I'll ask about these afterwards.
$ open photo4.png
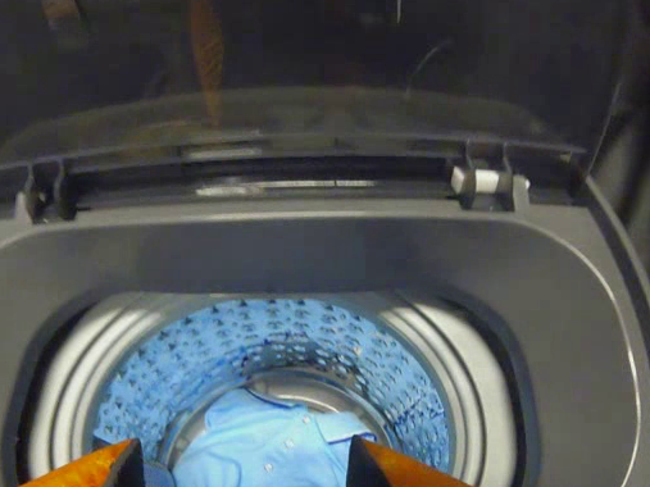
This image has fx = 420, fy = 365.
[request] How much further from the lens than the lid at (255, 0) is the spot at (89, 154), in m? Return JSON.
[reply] {"estimate_m": 0.027}
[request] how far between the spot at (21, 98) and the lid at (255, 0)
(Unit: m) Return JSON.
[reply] {"estimate_m": 0.136}
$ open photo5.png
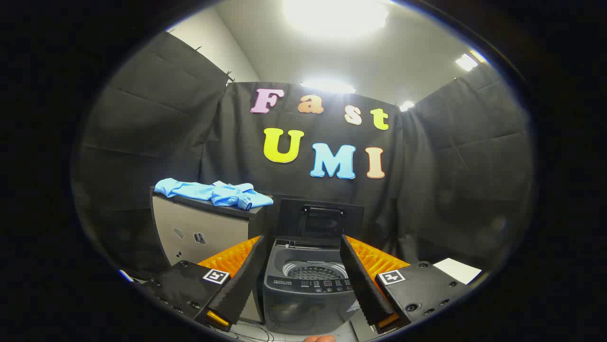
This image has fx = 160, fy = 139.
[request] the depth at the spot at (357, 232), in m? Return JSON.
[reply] {"estimate_m": 0.634}
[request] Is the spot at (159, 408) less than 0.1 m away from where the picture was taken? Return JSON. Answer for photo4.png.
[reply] {"estimate": false}
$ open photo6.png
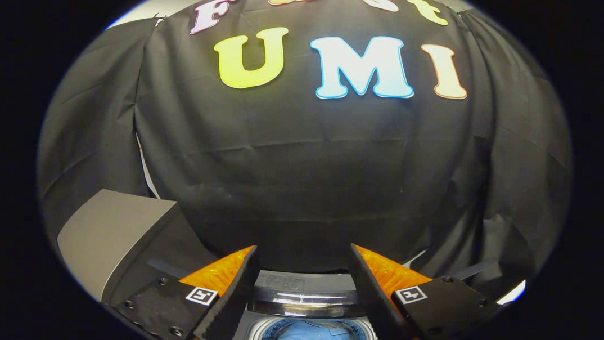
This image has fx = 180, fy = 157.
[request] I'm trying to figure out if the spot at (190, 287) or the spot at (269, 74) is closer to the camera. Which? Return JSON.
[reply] {"estimate": "spot at (190, 287)"}
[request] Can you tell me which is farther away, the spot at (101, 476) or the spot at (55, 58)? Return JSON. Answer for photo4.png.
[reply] {"estimate": "spot at (55, 58)"}
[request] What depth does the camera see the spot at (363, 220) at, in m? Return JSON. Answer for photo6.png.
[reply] {"estimate_m": 0.768}
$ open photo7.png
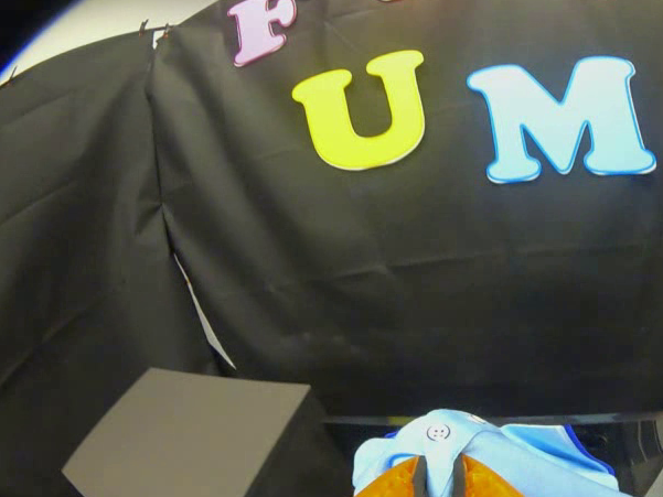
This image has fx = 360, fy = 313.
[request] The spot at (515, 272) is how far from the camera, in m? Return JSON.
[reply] {"estimate_m": 0.721}
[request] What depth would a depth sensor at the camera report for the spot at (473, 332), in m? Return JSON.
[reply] {"estimate_m": 0.810}
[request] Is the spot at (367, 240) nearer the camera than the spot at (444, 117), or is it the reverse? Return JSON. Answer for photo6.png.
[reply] {"estimate": "spot at (444, 117)"}
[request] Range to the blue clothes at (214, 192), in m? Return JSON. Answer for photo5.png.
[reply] {"estimate_m": 0.332}
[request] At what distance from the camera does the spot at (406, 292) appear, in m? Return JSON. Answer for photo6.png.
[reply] {"estimate_m": 0.059}
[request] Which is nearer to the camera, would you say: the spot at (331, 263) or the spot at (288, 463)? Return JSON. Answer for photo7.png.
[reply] {"estimate": "spot at (288, 463)"}
